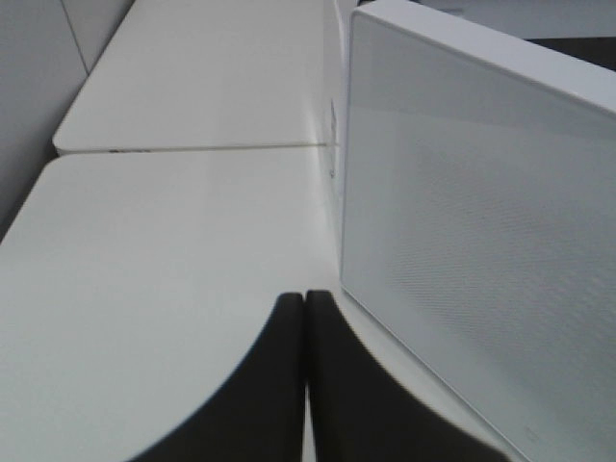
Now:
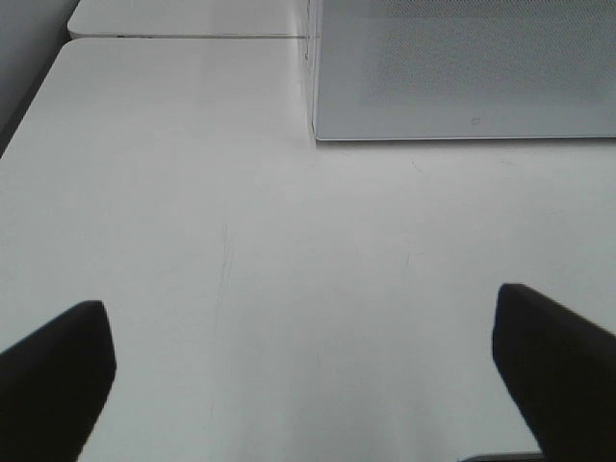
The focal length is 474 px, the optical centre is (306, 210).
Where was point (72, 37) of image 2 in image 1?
[59, 152]
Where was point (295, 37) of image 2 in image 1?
[315, 144]
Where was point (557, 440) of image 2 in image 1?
on the gripper
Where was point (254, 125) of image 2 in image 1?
[270, 268]
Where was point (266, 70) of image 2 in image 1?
[283, 190]
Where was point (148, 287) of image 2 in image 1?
out of view
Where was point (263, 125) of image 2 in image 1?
[281, 268]
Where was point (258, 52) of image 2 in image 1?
[273, 166]
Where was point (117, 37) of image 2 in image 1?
[110, 152]
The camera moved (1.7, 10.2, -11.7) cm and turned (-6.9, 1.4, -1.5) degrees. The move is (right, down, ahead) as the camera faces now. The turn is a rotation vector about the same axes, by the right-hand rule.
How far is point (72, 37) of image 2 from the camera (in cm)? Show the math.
Match in image 1: (59, 152)
Lens distortion: small
Without the rotation = (59, 152) rotated by (6.9, -1.4, 1.5) degrees = (40, 85)
Shift in y = 85 - 37 = 48 px
Pixels from centre = 85 - 210 = -125 px
Depth = (focal length × move down - pixels from centre × move ahead) / shift = (474 × 10.2 - (-125) × (-11.7)) / 48 = (4834.8 - 1462.5) / 48 = 3372.3 / 48 = 70.3 cm
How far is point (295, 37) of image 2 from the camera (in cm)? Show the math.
Match in image 1: (315, 144)
Lens distortion: small
Without the rotation = (315, 144) rotated by (6.9, -1.4, 1.5) degrees = (306, 85)
Shift in y = 85 - 37 = 48 px
Pixels from centre = 85 - 210 = -125 px
Depth = (focal length × move down - pixels from centre × move ahead) / shift = (474 × 10.2 - (-125) × (-11.7)) / 48 = (4834.8 - 1462.5) / 48 = 3372.3 / 48 = 70.3 cm
